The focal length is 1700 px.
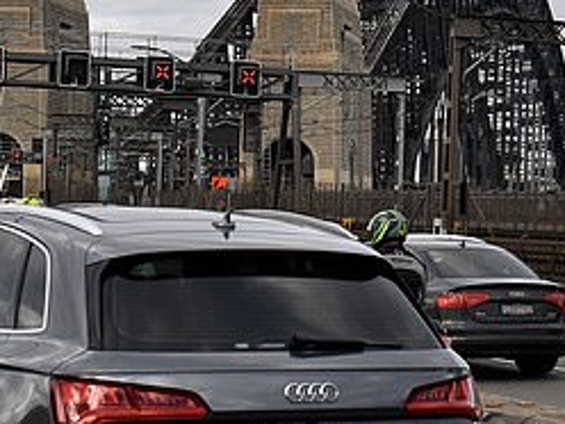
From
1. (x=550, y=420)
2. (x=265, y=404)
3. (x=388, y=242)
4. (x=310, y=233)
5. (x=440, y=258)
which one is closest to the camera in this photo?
(x=265, y=404)

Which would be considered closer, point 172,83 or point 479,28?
point 479,28

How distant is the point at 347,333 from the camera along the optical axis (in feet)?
21.3

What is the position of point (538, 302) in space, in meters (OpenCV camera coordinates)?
(2.92, 1.03, 19.30)

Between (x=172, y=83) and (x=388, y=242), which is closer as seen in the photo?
(x=388, y=242)

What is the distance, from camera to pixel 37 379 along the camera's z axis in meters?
6.19

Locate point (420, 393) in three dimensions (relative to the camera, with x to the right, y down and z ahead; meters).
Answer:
(0.52, 0.68, 6.40)

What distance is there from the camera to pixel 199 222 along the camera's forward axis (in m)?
7.22

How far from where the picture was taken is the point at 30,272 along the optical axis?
6.92 metres

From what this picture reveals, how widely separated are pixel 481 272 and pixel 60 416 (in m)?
14.1

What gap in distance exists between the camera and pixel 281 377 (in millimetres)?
6149

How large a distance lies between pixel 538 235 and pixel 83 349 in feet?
172

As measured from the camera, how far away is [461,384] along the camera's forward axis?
259 inches

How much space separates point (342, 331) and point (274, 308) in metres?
0.28

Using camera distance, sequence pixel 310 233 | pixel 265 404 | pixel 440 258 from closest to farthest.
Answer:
pixel 265 404 → pixel 310 233 → pixel 440 258

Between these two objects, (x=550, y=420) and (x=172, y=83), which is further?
(x=172, y=83)

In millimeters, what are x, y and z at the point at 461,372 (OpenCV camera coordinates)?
(697, 626, 6607)

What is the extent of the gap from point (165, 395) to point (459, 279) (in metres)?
13.6

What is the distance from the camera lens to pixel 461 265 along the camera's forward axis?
65.2ft

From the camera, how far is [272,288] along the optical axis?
21.4 feet

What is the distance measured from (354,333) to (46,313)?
1177 millimetres

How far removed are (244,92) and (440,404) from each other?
5523cm

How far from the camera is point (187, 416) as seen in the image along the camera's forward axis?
5987 mm
